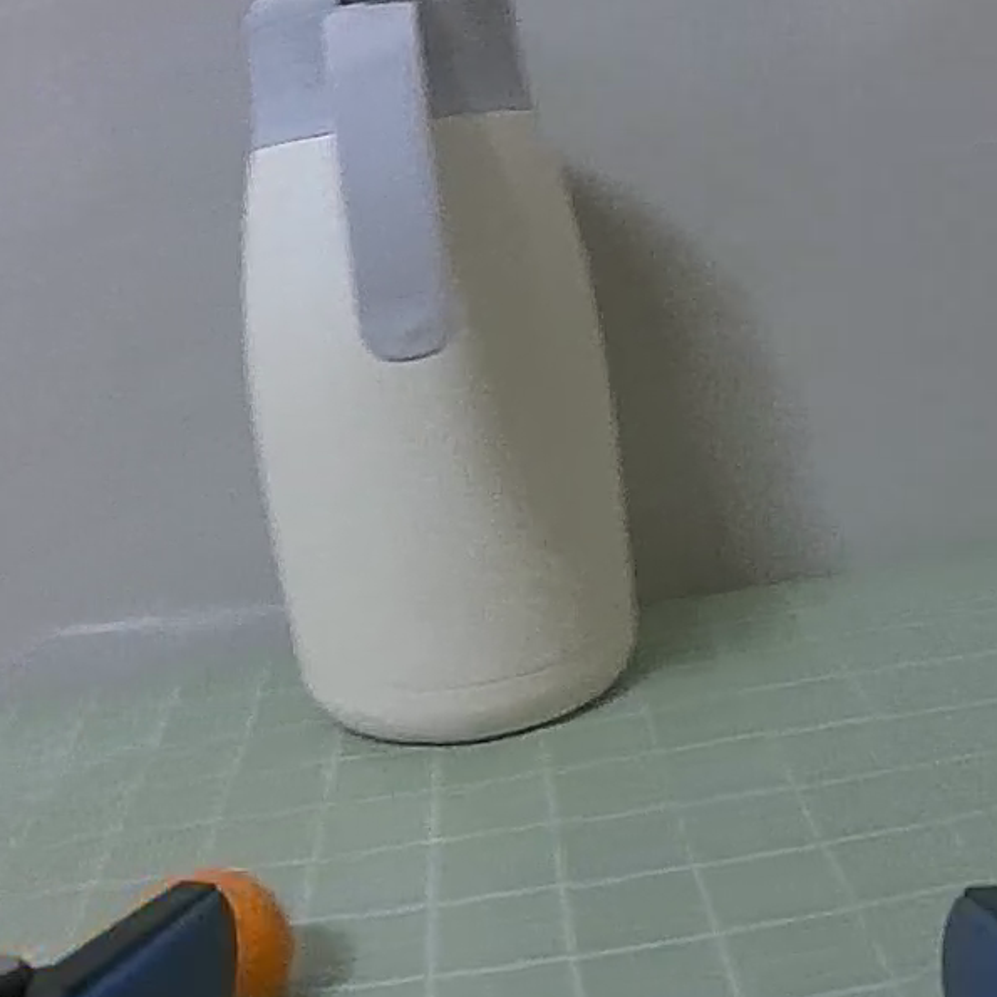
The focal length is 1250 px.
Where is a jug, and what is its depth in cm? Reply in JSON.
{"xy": [423, 347], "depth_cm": 33.1}
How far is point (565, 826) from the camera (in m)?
0.363
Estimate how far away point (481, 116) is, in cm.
36.8
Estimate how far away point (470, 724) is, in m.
0.417
